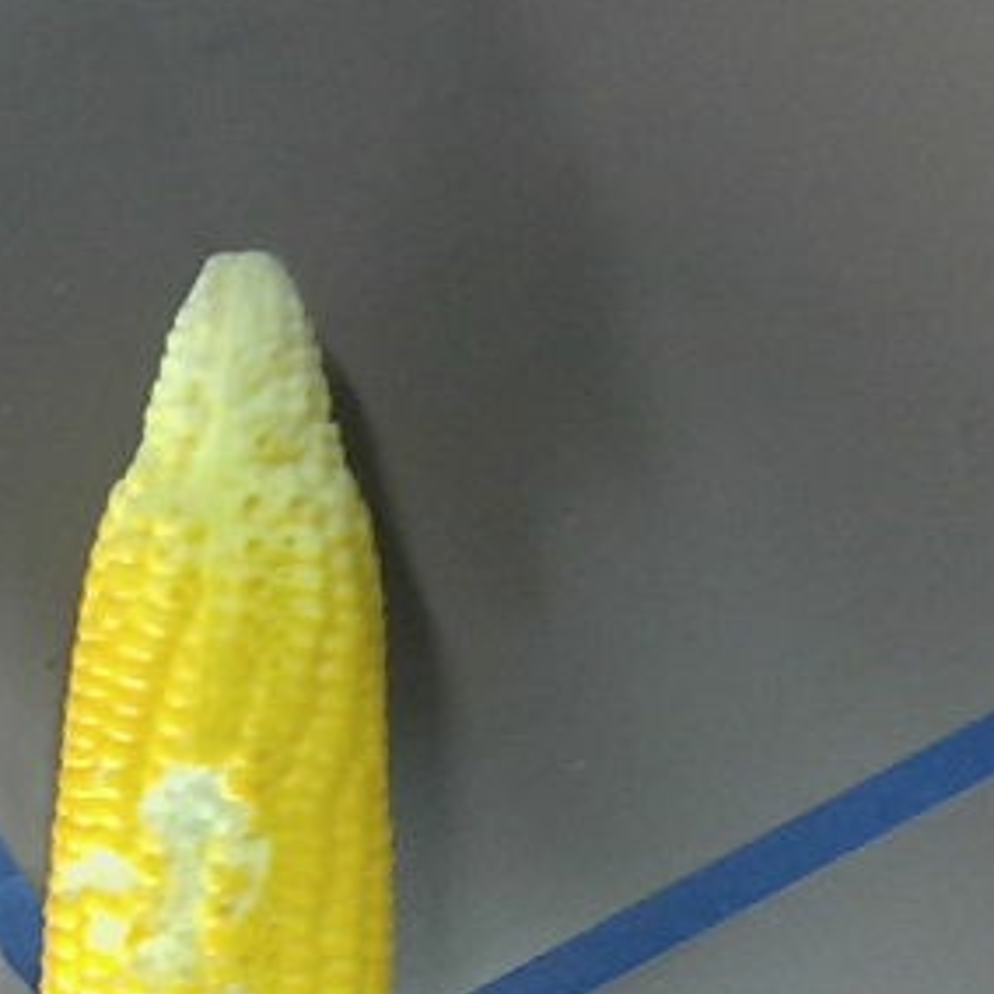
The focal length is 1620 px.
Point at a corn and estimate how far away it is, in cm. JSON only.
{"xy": [218, 964], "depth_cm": 21.4}
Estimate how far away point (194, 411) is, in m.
0.217
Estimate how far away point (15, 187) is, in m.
0.238
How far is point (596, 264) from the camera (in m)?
0.246
